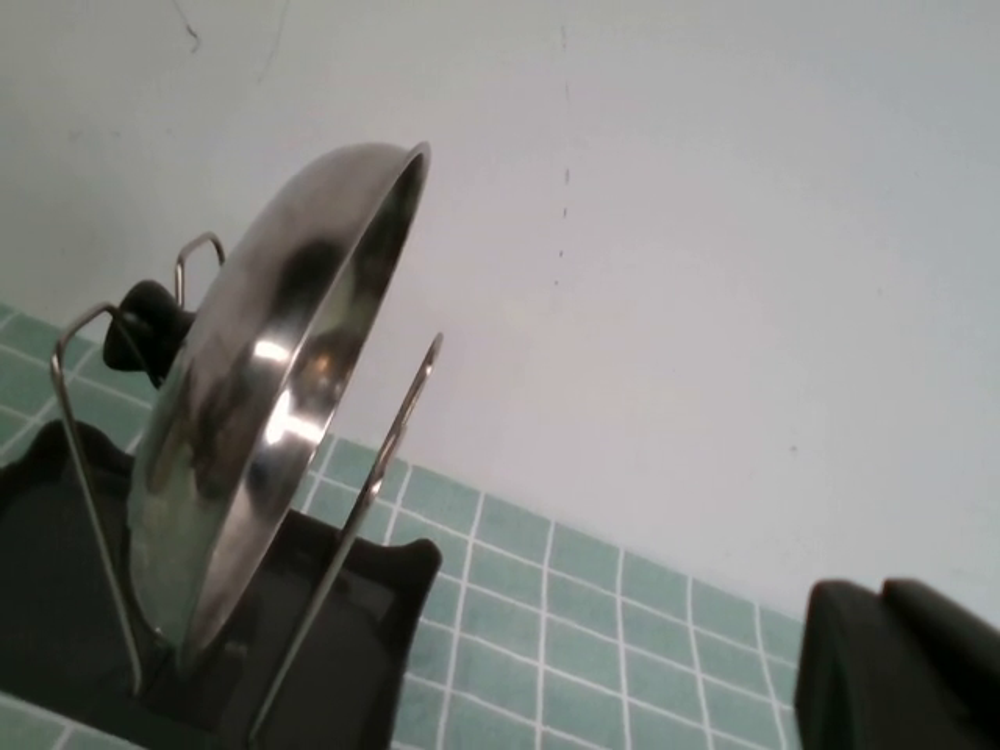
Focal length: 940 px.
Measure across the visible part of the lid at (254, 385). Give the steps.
Physical span ~ 17.8 cm
Edge pixels: (145, 617), (369, 144)
Apparent span = sqrt((369 - 145)**2 + (617 - 144)**2) = 523 px
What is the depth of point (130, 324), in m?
0.33
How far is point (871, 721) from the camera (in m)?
0.09
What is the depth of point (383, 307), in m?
0.54
